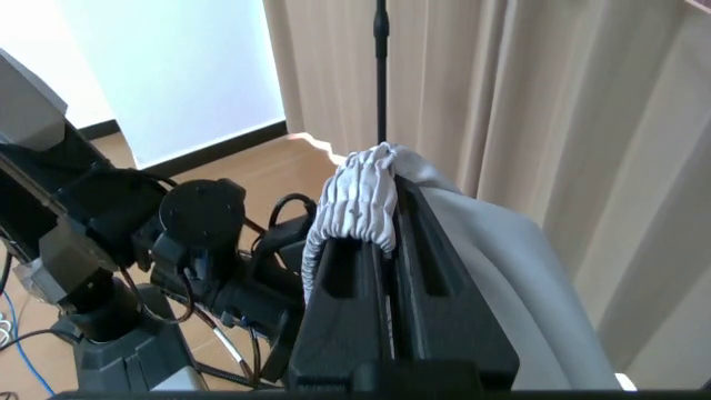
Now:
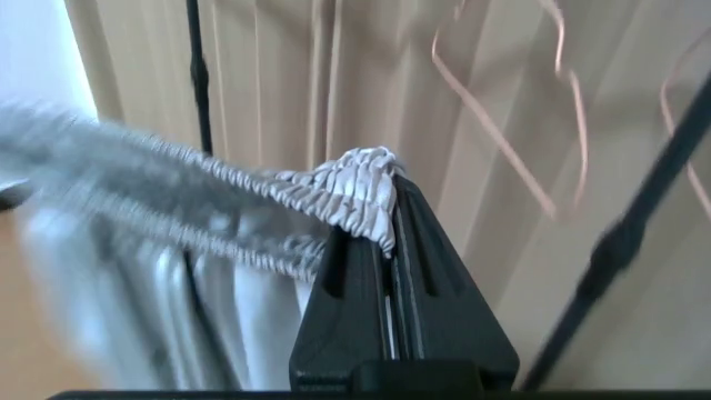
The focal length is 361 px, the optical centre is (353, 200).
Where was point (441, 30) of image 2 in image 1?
out of view
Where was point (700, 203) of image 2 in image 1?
out of view
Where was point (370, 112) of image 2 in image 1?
[551, 49]
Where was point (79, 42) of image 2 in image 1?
[267, 10]
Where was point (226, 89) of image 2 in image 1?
[393, 39]
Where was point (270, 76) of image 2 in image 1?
[440, 20]
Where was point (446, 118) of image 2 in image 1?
[652, 46]
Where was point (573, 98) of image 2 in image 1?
out of view
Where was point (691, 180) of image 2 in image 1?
out of view
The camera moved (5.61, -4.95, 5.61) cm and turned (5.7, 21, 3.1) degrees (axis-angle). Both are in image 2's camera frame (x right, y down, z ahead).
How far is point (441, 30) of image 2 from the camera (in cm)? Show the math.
Match in image 1: out of view, so can't triangulate
Depth by eye ≈ 59.9 cm
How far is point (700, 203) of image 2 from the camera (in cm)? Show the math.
Match in image 1: out of view, so can't triangulate
Depth by eye ≈ 52.4 cm
